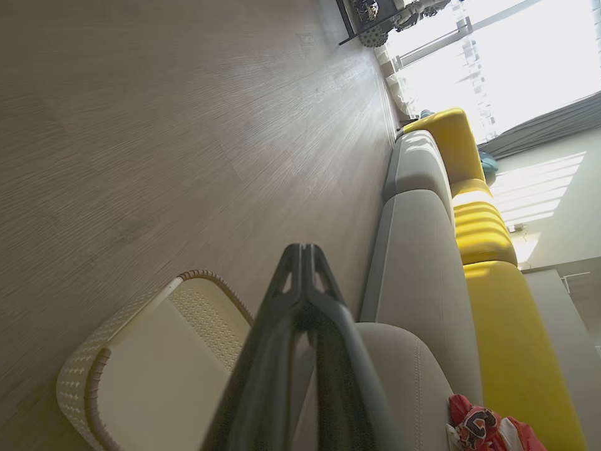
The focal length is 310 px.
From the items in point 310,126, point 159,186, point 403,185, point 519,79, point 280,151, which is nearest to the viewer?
point 159,186

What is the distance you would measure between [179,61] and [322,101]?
0.904 metres

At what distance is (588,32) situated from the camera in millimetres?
2916

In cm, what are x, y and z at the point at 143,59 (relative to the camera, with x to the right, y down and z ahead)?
(-33.2, -35.2, 63.7)

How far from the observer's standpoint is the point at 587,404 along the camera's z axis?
1.282 meters

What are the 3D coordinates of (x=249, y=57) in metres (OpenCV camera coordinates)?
(-0.173, -0.566, 1.011)

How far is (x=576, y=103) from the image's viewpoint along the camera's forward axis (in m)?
3.193

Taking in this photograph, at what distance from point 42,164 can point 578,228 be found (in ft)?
10.012

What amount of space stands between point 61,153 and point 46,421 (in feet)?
1.201

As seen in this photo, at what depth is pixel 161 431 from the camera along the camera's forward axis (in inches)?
17.20

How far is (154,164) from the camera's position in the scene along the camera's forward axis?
0.598 metres

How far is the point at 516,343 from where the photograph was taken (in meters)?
1.354

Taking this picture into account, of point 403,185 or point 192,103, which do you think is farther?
point 403,185

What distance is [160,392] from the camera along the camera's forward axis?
17.61 inches

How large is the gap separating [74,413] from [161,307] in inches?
6.34

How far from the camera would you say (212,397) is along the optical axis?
1.689 ft

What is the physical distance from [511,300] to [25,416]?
1893 millimetres

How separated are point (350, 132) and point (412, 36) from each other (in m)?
2.499

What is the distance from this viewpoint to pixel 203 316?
1.630 ft

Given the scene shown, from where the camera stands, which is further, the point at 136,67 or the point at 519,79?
the point at 519,79

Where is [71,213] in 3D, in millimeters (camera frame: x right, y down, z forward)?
(-342, -18, 458)

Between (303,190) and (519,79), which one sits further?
(519,79)

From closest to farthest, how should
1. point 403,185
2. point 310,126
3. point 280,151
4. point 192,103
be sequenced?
point 192,103 < point 280,151 < point 310,126 < point 403,185
